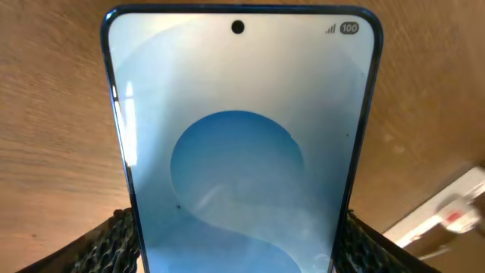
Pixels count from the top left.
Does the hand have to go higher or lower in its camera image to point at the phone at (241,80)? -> up
